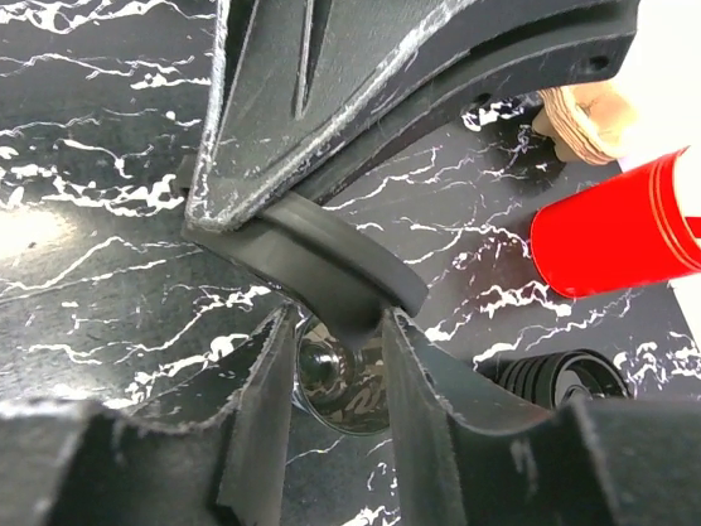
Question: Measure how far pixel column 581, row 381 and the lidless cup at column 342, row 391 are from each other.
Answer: 20.9 cm

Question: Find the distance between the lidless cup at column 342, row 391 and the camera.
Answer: 39.6 cm

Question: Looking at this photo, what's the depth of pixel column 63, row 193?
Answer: 34.4 cm

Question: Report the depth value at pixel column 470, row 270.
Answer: 47.6 cm

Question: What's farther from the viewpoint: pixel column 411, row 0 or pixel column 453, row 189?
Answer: pixel column 453, row 189

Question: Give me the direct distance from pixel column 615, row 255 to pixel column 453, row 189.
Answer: 15.8 cm

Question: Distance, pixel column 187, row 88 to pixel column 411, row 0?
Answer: 33.6 cm

